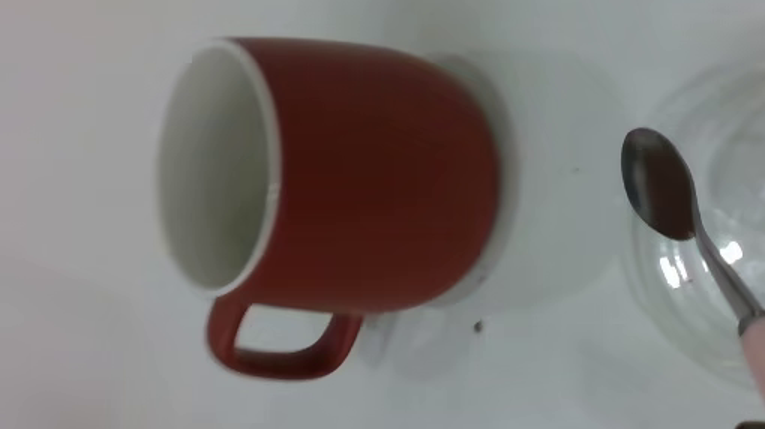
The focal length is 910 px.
The red cup at 332,171 measures 0.112m across.
Relative to the camera, the red cup at 332,171 sits at a depth of 0.262m.
